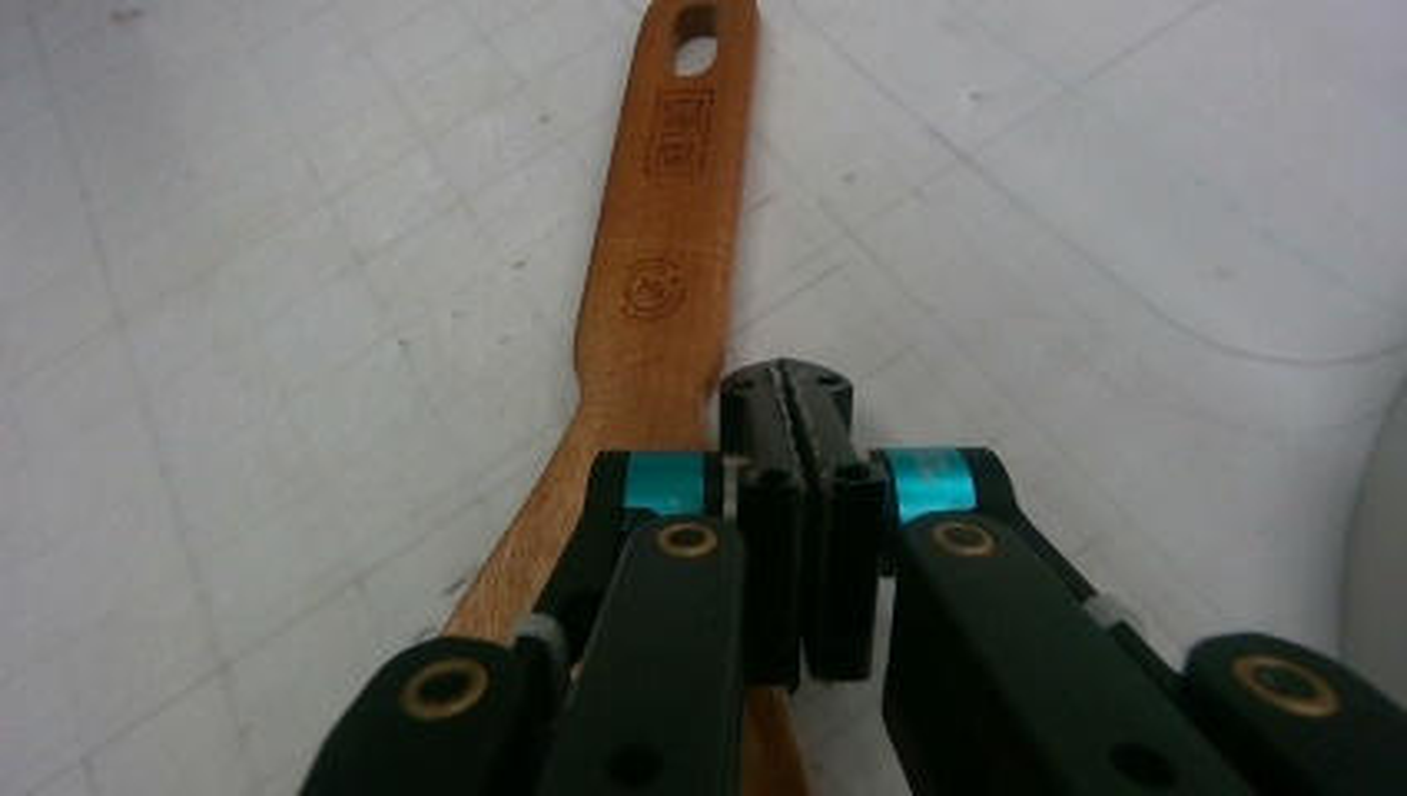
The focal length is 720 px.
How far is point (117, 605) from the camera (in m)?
0.120
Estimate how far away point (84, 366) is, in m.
0.142
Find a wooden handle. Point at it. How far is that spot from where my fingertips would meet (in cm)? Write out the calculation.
Where the fingertips would meet: pixel (762, 451), depth: about 11.2 cm
Wooden handle: pixel (658, 300), depth: about 10.5 cm
Ahead = object depth - fingertip depth = 10.5 - 11.2 = -0.7 cm
Right of the fingertips: about -1.6 cm
Down from the fingertips: about -2.2 cm
Total distance = sqrt(ahead^2 + right^2 + down^2) = sqrt((-0.7)^2 + (-1.6)^2 + (-2.2)^2) = 2.8 cm
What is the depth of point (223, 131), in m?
0.164
